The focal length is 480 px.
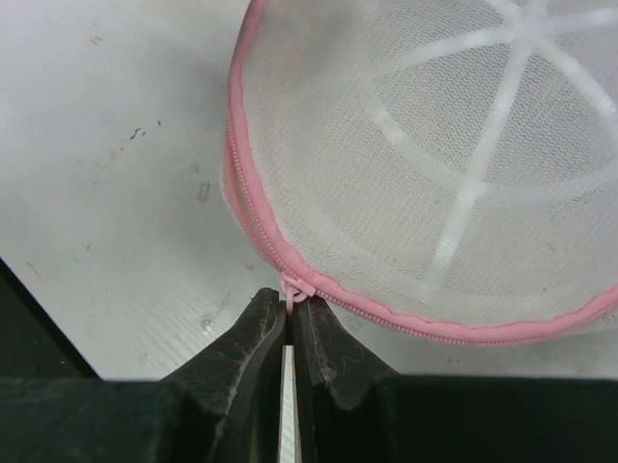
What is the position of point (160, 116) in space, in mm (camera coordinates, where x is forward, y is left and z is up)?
(288, 89, 69)

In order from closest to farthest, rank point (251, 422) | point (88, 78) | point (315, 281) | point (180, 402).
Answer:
point (180, 402)
point (251, 422)
point (315, 281)
point (88, 78)

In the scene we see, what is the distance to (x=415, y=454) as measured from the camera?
0.03m

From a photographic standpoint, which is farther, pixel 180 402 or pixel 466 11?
pixel 466 11

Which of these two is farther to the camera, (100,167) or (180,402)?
(100,167)

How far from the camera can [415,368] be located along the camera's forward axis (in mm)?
216

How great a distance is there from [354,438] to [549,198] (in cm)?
21.7

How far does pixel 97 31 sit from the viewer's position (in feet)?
1.05

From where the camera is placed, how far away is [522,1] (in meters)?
0.26

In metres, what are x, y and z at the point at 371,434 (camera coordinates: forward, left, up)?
(0.038, -0.005, -0.016)

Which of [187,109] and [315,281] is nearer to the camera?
[315,281]

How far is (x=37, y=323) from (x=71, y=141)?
11.2 centimetres

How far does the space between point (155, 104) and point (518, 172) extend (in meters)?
0.21

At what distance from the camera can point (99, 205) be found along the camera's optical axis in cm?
27.7

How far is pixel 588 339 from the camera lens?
20.7 cm

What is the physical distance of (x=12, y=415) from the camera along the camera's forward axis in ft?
0.10

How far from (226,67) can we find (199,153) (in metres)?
0.06

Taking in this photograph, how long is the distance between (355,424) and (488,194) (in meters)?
0.21

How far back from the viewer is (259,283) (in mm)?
244

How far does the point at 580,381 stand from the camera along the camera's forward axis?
0.113ft

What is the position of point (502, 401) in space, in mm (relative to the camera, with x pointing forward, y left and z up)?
(33, -13, -12)

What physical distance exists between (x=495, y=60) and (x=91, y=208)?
23.8cm

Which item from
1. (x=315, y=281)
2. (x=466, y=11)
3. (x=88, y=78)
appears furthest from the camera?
(x=88, y=78)
